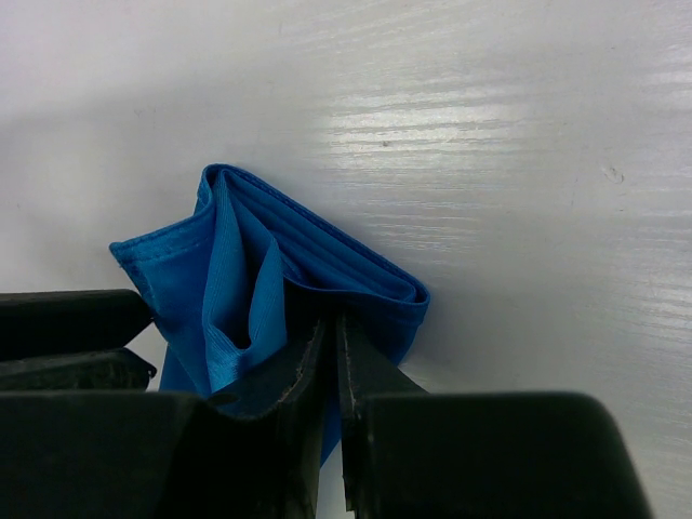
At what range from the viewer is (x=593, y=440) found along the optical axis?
3.2 cm

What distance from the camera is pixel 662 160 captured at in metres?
0.101

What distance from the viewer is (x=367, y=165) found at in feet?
0.442

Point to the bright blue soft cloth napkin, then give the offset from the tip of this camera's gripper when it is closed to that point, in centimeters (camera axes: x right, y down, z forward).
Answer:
(234, 276), offset (-3.0, -1.5, -1.8)

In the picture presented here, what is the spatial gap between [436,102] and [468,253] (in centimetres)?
4.5

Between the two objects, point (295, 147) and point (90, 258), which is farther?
point (90, 258)

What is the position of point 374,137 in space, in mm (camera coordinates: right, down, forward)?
(8, -38, 131)

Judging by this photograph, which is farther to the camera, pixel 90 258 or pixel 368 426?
pixel 90 258

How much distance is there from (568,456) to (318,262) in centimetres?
11.4

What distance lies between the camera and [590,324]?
118mm

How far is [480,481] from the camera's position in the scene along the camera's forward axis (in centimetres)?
3.0

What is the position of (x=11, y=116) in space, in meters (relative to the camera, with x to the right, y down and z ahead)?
(-0.168, -0.073, 0.211)

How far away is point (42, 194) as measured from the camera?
217mm

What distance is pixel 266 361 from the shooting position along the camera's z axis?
96 millimetres

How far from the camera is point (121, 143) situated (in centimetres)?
18.1

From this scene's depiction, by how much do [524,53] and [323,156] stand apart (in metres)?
0.065

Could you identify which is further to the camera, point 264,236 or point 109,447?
point 264,236
